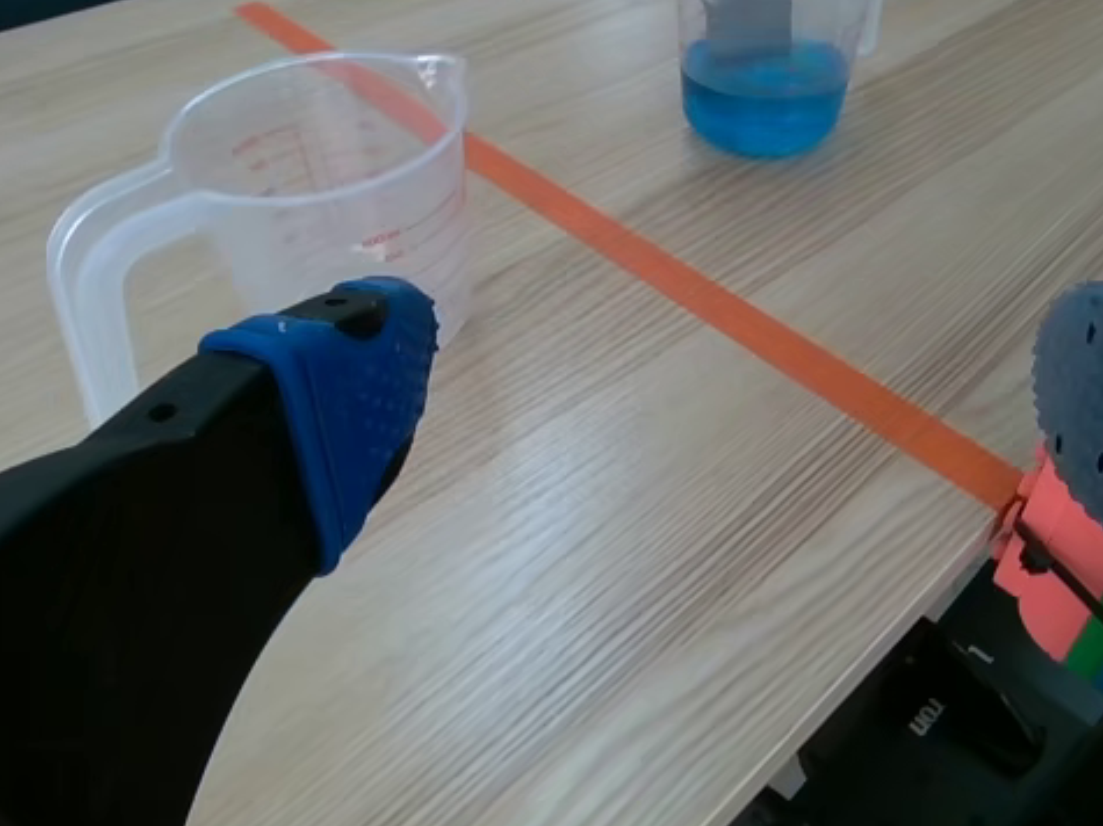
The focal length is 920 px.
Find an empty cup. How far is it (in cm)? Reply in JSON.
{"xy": [319, 216], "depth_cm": 25.4}
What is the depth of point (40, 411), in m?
0.31
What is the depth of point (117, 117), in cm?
46.2
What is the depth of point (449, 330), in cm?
32.9
